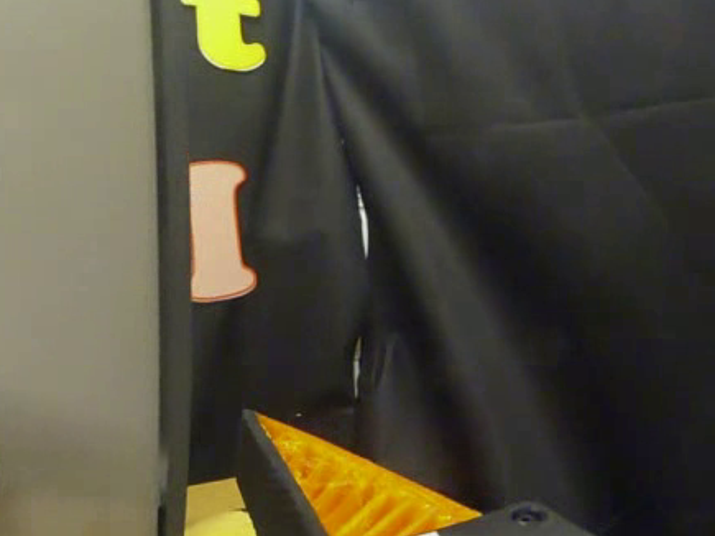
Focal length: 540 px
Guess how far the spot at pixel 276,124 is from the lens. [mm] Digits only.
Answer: 1084
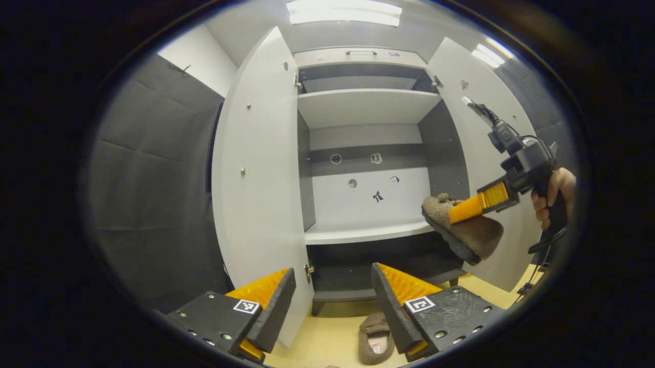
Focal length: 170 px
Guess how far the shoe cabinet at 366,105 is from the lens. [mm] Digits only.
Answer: 500
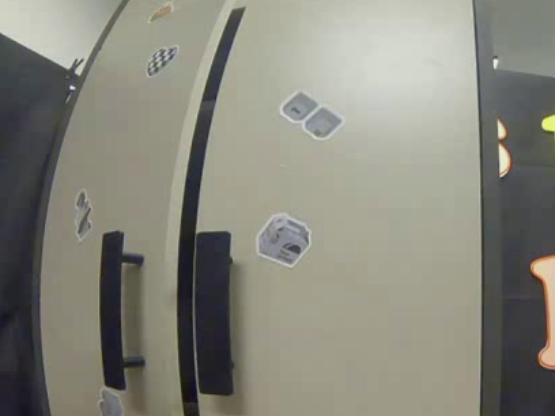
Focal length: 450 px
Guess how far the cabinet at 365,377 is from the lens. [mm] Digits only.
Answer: 278
